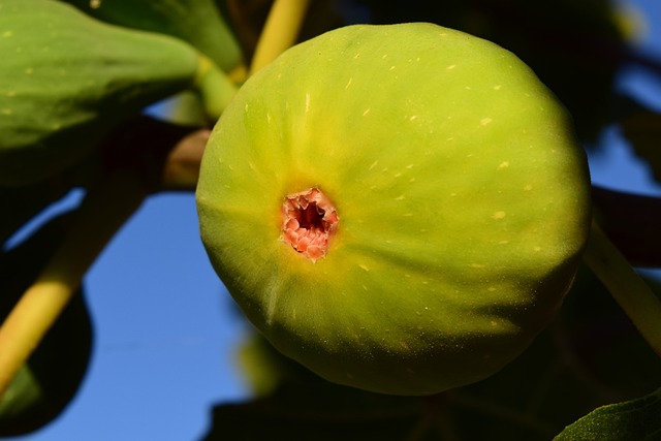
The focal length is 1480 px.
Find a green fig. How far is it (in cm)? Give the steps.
Location: (395, 206)
Opposite edges: (202, 168), (584, 243)
Size in the image = √((584 - 202)² + (243 - 168)²) = 389 px
Actual size ≈ 4.3 cm
Depth = focal length × actual size / size in the image = 1480 × 4.3 / 389 = 16.4 cm
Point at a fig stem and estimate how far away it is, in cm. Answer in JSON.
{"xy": [214, 87], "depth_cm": 21.3}
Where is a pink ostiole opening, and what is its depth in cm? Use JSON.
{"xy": [309, 222], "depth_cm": 16.6}
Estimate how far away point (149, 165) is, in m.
0.216
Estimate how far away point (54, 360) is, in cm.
23.1
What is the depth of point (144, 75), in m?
0.206
